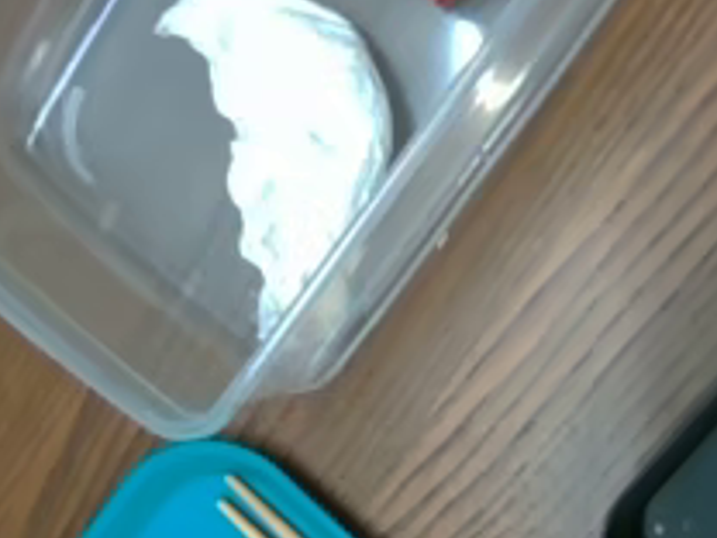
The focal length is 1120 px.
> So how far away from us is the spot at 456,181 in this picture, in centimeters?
40.0 centimeters.
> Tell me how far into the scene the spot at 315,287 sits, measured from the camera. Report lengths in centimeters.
36.5 centimeters.
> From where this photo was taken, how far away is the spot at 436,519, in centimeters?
41.4 centimeters.
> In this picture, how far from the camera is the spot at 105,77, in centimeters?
46.0 centimeters.
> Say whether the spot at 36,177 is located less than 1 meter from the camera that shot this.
Yep.
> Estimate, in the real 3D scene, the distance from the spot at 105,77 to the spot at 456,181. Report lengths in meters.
0.156 meters.
